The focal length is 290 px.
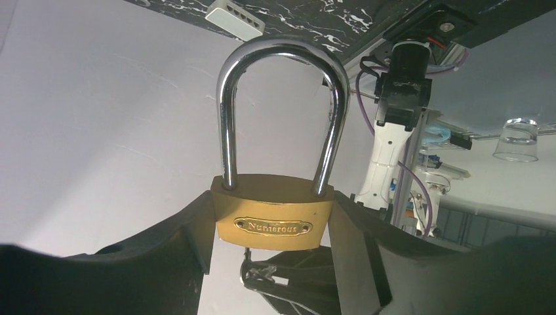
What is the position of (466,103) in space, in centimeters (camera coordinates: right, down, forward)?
(46.3, -14.0, 69.4)

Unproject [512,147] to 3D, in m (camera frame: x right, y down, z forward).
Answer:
(0.580, -0.031, 0.697)

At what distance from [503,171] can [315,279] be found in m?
2.70

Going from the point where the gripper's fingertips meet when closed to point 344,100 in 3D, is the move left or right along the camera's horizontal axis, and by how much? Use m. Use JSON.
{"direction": "right", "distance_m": 0.027}

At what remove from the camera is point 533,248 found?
0.110ft

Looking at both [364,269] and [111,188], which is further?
[111,188]

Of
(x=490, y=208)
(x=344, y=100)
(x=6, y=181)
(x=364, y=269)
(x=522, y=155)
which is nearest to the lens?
(x=364, y=269)

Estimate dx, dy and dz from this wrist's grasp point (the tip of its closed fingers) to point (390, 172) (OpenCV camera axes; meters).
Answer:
(0.210, 0.003, 0.379)

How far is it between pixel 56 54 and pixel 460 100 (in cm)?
96.6

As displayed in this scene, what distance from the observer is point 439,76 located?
595 millimetres

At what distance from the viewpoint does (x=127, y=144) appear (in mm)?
685

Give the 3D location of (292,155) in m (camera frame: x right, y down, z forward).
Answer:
(0.039, -0.014, 0.782)

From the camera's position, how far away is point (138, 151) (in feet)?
2.27

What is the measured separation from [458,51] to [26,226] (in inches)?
37.61

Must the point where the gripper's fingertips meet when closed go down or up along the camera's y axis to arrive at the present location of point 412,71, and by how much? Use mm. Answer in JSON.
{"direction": "up", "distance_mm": 166}

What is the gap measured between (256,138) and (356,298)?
677 millimetres

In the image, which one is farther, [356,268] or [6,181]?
[6,181]

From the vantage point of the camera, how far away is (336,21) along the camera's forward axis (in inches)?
19.63

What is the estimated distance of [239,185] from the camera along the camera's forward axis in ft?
0.45

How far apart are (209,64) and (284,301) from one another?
2.112 feet

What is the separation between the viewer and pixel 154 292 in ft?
0.22

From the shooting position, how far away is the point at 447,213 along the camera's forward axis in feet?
8.80

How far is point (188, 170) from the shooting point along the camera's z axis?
0.72m

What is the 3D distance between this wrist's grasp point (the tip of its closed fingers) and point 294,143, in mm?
638

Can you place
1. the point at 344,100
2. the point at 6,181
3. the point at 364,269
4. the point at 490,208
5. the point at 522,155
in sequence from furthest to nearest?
the point at 490,208 → the point at 522,155 → the point at 6,181 → the point at 344,100 → the point at 364,269

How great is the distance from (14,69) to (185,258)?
32.14 inches
